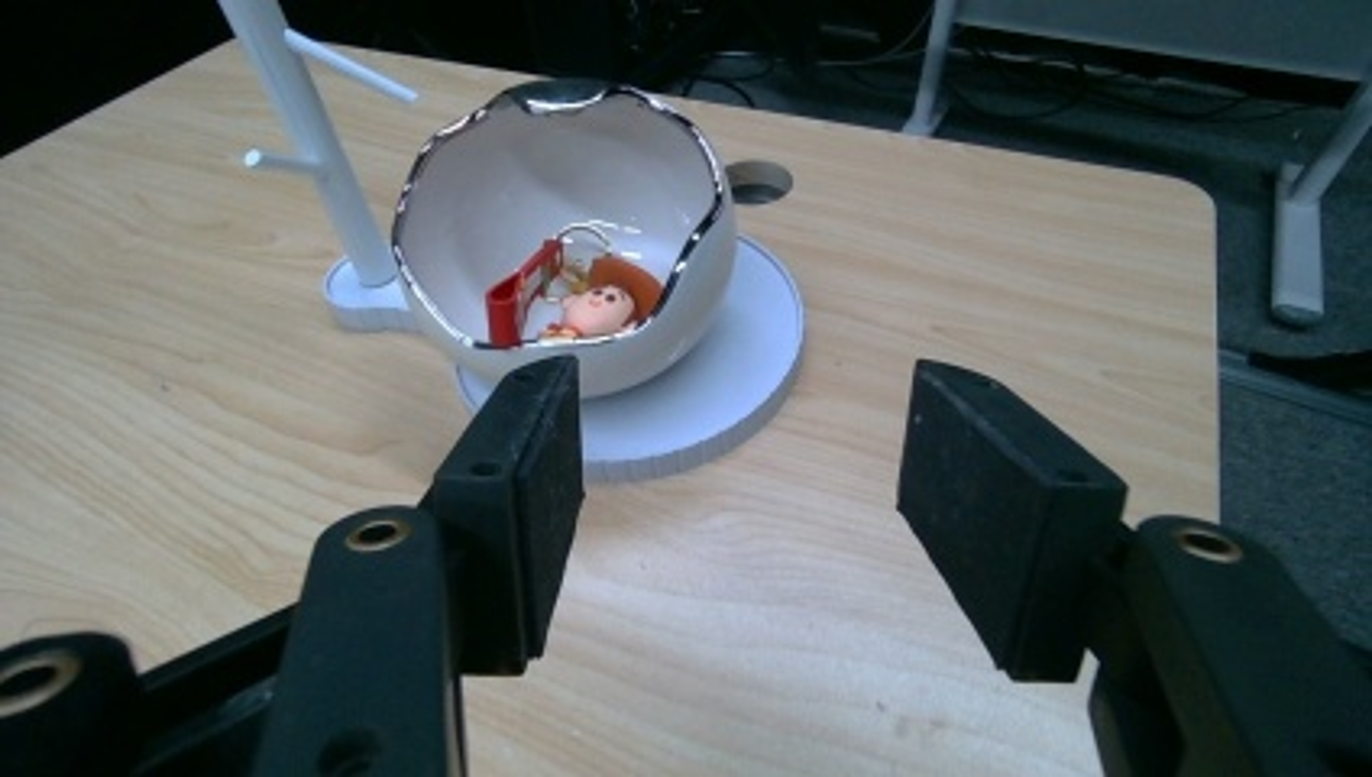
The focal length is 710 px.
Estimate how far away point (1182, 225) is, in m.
0.379
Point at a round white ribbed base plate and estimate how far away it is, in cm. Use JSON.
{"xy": [674, 422], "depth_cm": 29.5}
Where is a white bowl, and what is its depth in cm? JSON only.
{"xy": [577, 153], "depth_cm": 32.5}
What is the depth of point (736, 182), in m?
0.459
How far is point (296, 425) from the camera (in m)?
0.329
